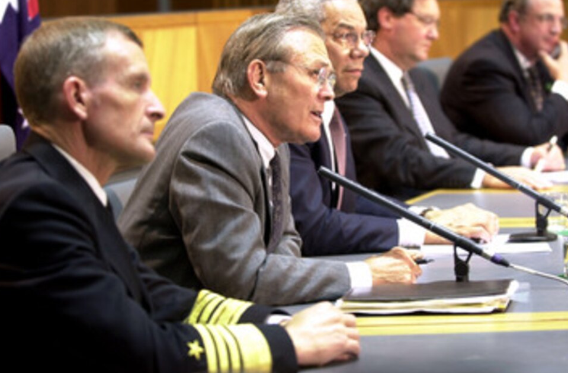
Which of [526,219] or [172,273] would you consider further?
[526,219]

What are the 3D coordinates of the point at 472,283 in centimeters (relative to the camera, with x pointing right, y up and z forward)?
(38, -20, 378)

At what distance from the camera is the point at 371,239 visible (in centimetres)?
487

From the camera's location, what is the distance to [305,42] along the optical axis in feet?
13.7

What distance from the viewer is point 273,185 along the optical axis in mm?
4205

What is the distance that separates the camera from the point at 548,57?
894 centimetres

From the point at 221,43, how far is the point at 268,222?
5.78m

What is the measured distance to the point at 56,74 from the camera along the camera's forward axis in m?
2.82

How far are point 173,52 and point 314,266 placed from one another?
5.73 m

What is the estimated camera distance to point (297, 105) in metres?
4.17

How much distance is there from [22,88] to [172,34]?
661cm

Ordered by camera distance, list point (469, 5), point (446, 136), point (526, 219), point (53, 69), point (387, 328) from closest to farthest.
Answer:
point (53, 69), point (387, 328), point (526, 219), point (446, 136), point (469, 5)

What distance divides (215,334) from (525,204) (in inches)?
122

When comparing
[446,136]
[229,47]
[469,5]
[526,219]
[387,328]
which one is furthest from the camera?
[469,5]

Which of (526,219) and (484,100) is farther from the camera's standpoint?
(484,100)

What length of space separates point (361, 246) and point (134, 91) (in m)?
2.01

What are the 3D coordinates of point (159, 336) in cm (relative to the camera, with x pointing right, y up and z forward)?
(-19, -22, 277)

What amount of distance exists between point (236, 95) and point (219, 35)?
223 inches

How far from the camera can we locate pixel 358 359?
3.09 meters

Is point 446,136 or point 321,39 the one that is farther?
point 446,136

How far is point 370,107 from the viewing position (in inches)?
271

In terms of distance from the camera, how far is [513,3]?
29.8 ft

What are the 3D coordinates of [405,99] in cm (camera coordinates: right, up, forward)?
(47, 33, 718)
